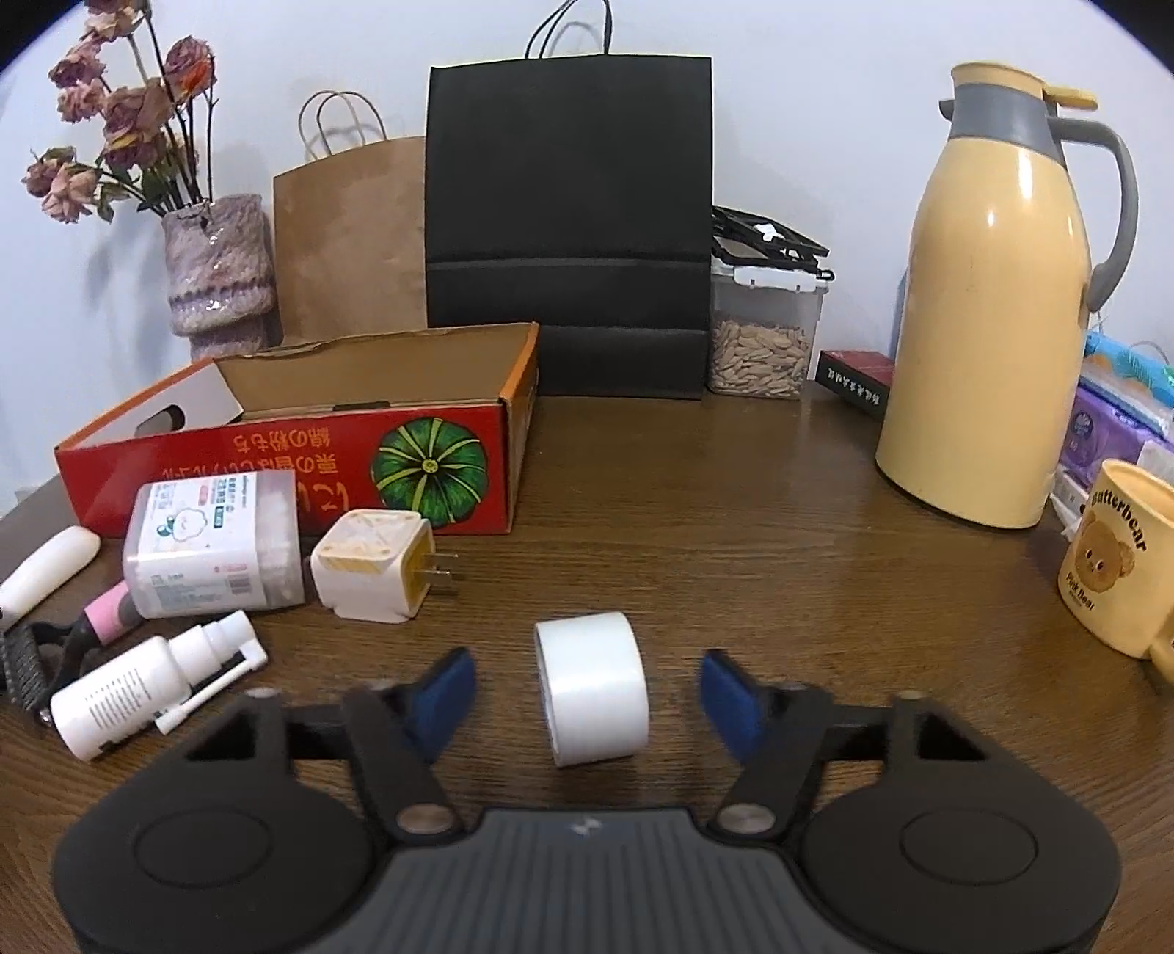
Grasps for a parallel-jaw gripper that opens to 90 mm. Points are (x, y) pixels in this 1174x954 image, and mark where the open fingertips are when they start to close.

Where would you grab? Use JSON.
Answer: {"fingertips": [[512, 732], [665, 704]]}

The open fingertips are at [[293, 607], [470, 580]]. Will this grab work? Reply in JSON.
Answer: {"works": false, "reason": "blocked"}

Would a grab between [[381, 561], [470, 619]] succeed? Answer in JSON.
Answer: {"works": false, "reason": "finger_hits_object"}

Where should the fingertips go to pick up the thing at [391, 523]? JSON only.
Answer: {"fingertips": [[382, 634], [454, 549]]}

